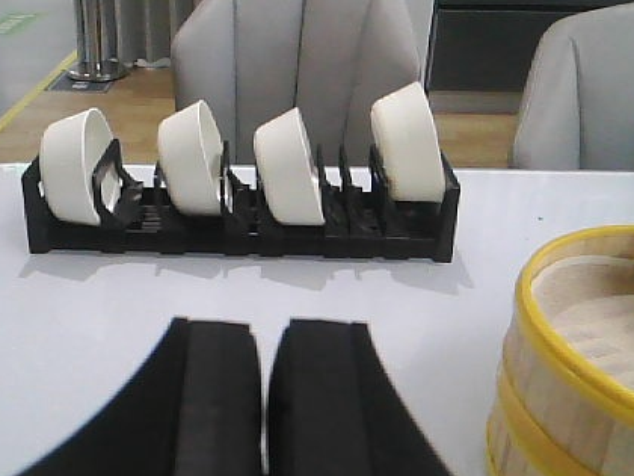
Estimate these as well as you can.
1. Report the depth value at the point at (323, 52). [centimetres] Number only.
158.6
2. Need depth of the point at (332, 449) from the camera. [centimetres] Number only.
9.4
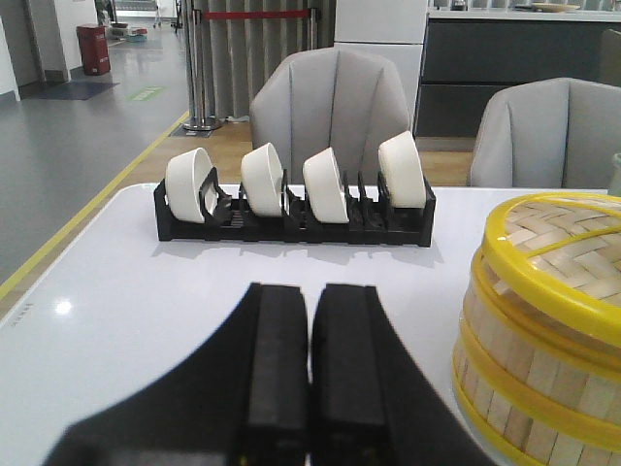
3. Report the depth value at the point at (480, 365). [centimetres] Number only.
40.4
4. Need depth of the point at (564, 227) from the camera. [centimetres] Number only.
40.0
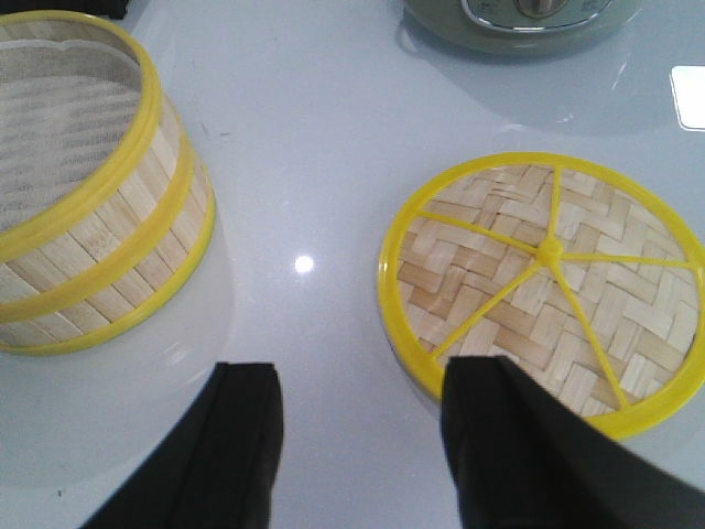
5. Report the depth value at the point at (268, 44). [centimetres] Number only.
55.8
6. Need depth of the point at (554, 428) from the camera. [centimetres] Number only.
8.3
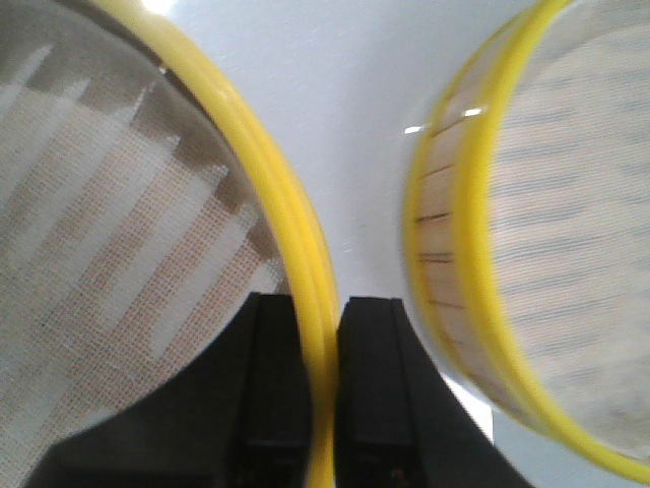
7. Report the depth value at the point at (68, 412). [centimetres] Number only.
16.2
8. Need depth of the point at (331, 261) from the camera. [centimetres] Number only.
21.8
